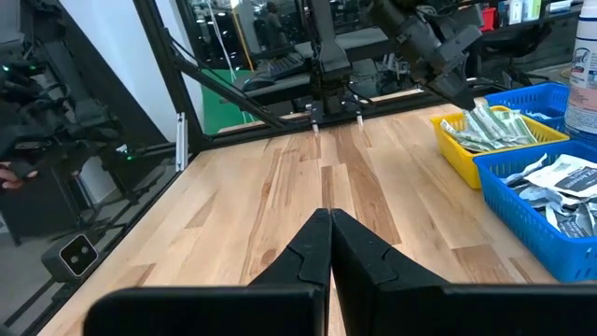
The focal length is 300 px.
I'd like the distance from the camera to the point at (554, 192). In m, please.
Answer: Somewhere near 0.266m.
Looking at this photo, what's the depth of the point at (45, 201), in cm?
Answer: About 240.6cm.
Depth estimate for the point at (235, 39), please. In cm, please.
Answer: It's about 368.8cm away.
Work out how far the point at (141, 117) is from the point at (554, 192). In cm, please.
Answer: Approximately 356.6cm.
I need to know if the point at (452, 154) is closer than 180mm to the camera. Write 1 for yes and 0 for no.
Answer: 0
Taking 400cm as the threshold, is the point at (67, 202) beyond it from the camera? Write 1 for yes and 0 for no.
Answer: 0
